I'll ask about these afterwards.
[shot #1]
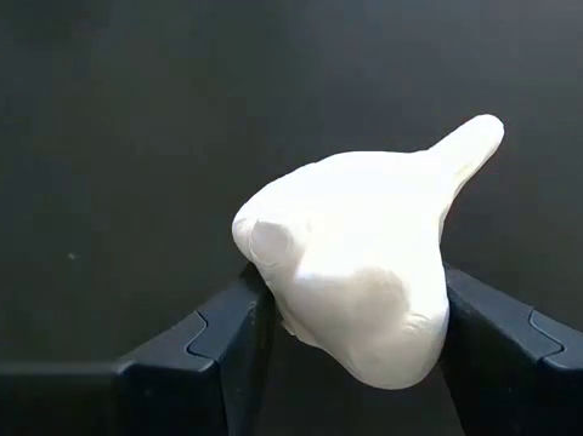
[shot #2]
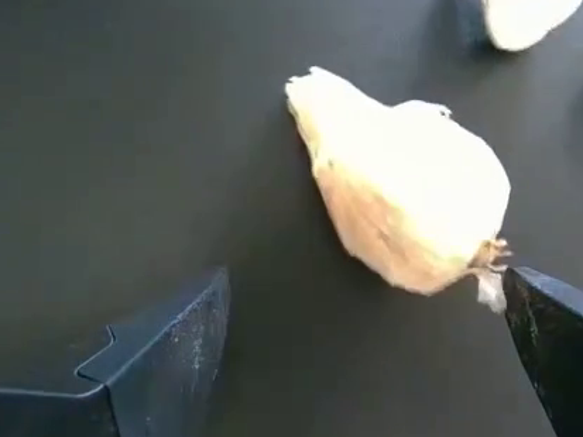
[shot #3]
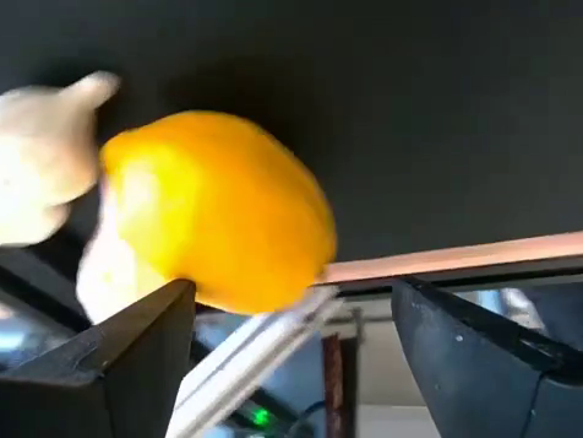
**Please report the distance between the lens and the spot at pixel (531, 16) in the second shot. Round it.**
5 inches

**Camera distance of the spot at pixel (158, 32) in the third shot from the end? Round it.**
6 inches

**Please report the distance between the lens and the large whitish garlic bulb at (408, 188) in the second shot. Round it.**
4 inches

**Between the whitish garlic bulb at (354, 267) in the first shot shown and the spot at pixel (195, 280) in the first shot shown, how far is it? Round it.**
3 inches

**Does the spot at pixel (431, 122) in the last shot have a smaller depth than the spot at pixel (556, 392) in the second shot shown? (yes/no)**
no

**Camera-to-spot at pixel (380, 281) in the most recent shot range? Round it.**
7 inches

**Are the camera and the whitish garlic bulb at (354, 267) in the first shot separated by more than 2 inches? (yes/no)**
yes

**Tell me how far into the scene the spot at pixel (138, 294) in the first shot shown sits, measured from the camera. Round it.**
5 inches

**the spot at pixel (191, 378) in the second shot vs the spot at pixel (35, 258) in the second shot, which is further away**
the spot at pixel (35, 258) in the second shot

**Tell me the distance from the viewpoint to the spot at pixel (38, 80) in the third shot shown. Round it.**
4 inches

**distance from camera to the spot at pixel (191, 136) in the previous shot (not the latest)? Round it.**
5 inches

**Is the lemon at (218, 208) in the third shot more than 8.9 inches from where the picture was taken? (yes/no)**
no

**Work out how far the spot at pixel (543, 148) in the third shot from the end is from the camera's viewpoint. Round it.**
5 inches

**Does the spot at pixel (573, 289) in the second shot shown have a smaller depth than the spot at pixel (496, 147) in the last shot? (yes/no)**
yes

